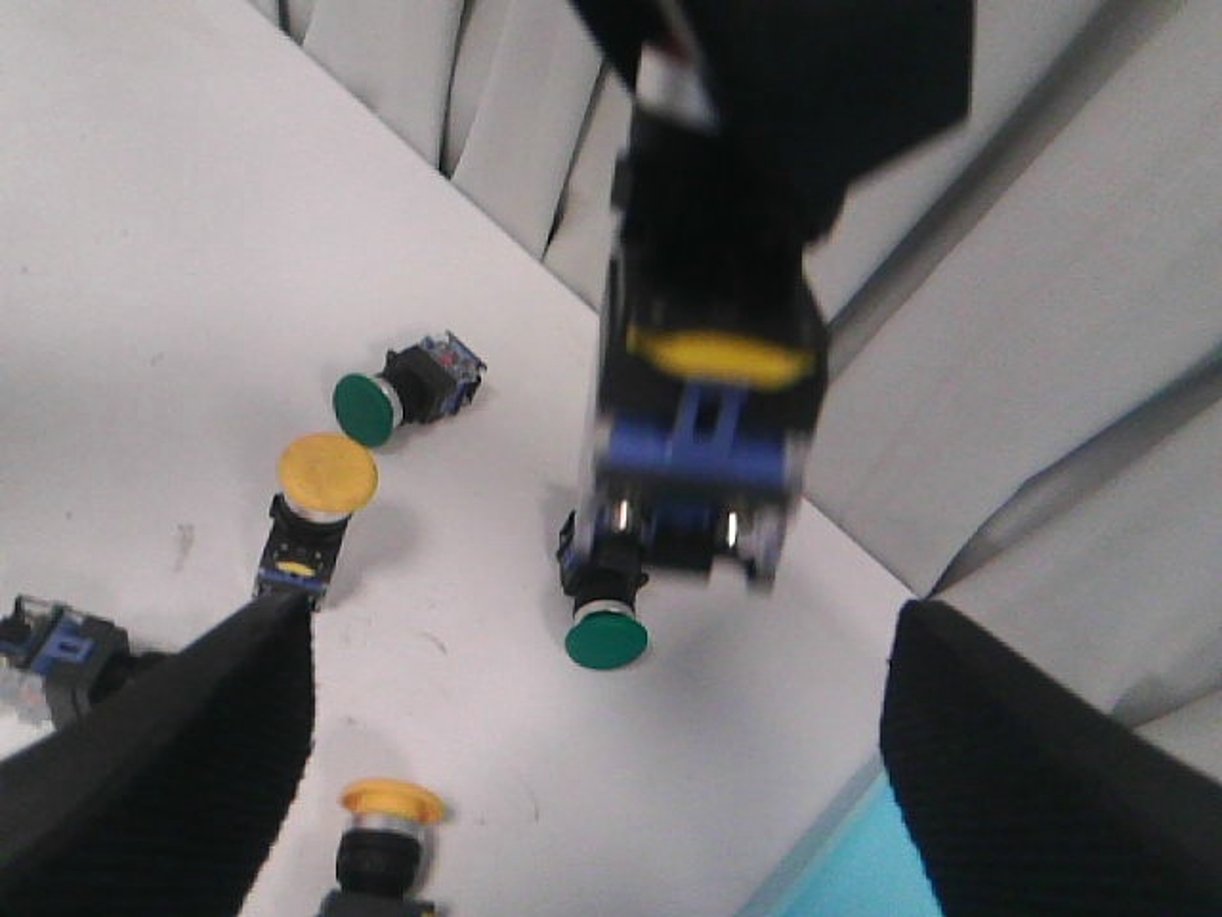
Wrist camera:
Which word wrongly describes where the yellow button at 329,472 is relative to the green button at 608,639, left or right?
right
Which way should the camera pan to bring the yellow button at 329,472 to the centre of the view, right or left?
left
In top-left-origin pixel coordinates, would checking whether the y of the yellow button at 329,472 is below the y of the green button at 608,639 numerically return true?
yes
